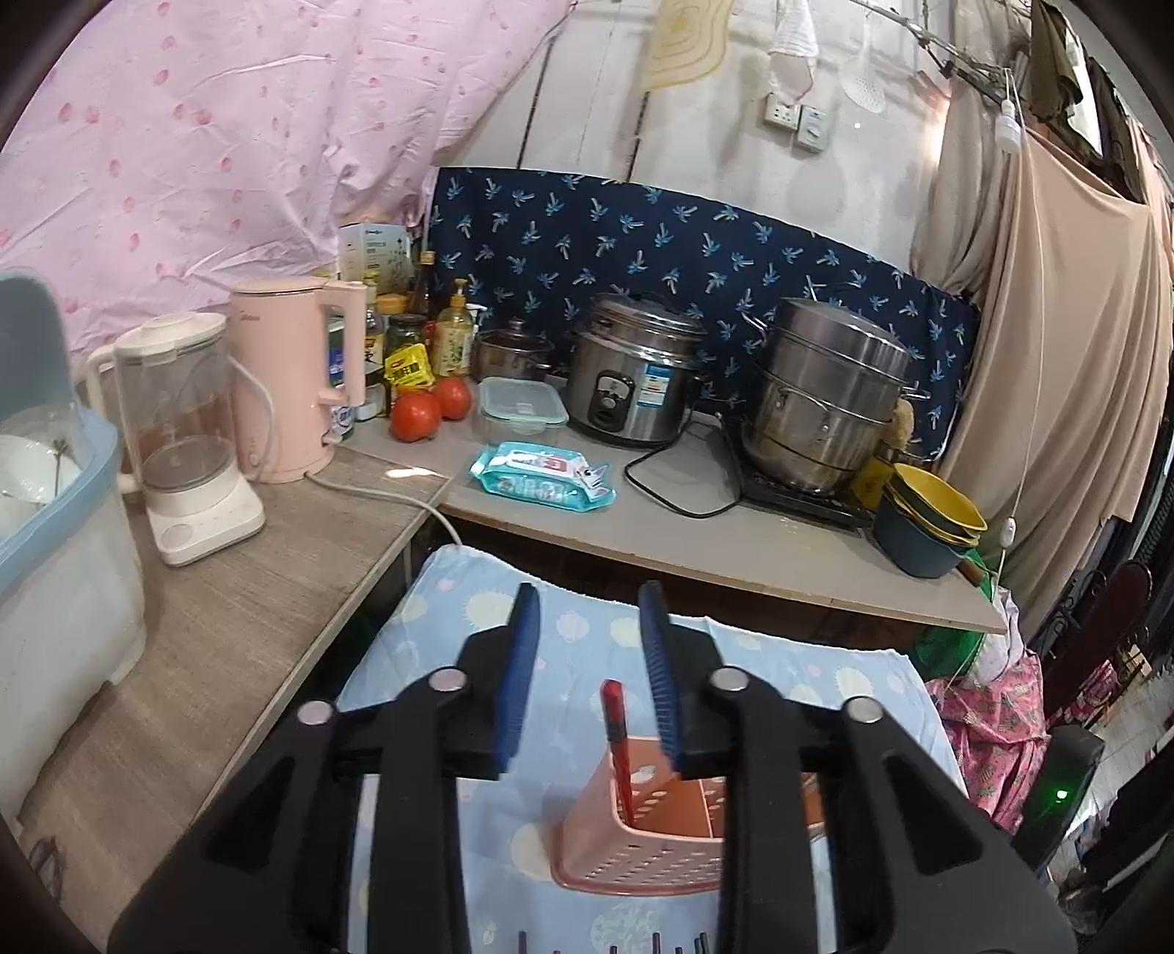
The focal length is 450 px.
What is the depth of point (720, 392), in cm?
109.4
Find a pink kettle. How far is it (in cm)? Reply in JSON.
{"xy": [275, 316], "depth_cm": 38.7}
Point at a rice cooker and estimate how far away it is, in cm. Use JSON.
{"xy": [633, 369], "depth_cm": 77.4}
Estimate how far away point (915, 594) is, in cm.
62.0
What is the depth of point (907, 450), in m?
0.846
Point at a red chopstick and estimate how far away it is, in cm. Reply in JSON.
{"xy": [613, 690], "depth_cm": 15.6}
